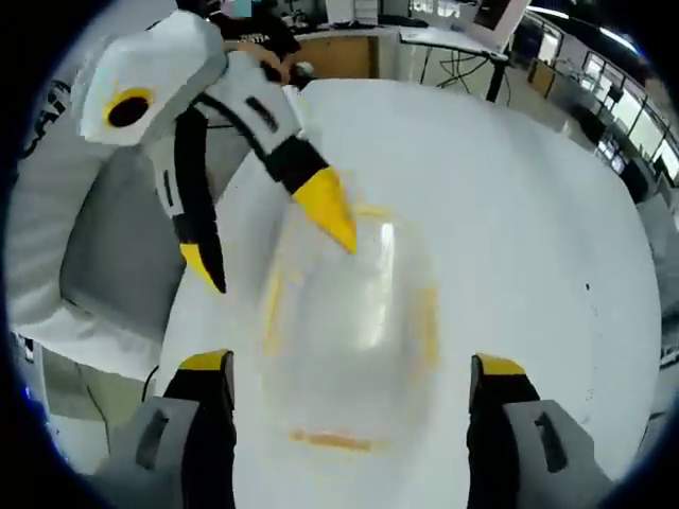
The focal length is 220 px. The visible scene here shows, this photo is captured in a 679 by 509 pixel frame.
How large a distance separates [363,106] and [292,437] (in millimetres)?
536

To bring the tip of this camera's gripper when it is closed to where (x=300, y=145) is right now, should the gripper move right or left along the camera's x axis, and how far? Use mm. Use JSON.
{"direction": "left", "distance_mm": 33}

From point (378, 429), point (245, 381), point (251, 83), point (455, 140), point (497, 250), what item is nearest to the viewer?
point (251, 83)

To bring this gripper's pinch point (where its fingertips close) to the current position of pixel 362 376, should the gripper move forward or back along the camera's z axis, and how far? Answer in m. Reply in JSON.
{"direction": "forward", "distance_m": 0.062}

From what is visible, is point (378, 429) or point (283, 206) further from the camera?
point (283, 206)

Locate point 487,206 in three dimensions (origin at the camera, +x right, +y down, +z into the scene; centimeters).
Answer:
(19.1, -7.1, 25.8)

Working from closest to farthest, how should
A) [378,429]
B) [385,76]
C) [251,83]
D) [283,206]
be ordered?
[251,83], [378,429], [283,206], [385,76]

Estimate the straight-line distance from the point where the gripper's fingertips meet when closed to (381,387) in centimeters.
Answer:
8.9

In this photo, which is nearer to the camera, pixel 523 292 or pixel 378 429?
pixel 378 429

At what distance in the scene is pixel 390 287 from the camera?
224mm

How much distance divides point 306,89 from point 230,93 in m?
0.524

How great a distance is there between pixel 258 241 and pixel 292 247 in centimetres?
4.7

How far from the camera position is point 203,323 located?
0.219m

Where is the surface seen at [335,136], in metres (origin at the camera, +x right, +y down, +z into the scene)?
(-0.019, -0.203, 0.336)

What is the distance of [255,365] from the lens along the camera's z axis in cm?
19.8

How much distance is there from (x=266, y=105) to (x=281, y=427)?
10.06 inches

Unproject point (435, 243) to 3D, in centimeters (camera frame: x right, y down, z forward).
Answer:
(10.0, -1.7, 24.1)

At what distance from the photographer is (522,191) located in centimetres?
26.8

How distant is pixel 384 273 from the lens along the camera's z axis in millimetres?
231

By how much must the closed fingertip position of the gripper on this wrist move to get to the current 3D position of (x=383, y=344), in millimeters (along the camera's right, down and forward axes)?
(23, 26, 73)

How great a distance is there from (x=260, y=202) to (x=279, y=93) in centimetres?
22.5

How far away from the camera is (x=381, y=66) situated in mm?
1520

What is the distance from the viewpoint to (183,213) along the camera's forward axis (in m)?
0.118

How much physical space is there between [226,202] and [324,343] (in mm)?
245

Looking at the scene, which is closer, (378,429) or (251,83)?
(251,83)

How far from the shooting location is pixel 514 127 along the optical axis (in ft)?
1.152

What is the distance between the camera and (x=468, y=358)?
0.609 ft
